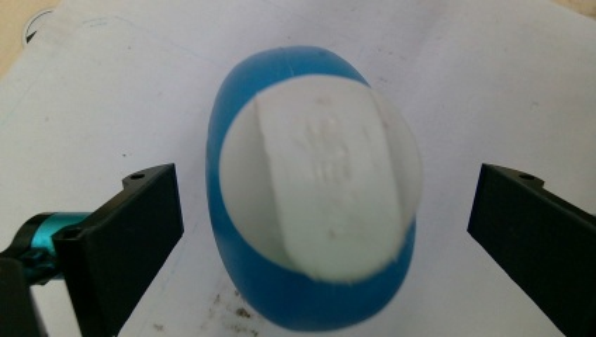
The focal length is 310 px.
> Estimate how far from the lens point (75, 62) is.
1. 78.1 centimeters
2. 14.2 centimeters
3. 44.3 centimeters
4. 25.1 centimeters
4
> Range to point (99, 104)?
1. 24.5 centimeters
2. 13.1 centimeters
1
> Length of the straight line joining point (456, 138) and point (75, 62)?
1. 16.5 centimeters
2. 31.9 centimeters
2
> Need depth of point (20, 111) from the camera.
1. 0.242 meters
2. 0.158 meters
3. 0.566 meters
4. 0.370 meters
1
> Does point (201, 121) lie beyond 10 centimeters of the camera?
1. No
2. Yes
2
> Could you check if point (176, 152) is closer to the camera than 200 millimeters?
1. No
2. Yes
1
